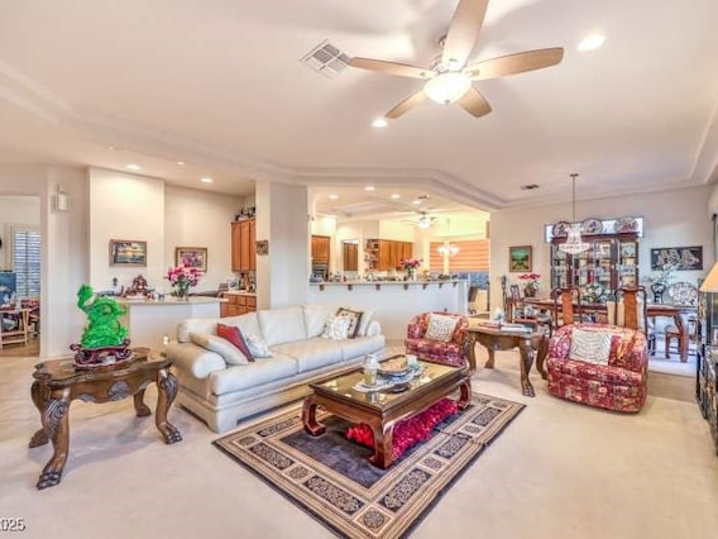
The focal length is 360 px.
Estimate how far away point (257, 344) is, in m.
3.627
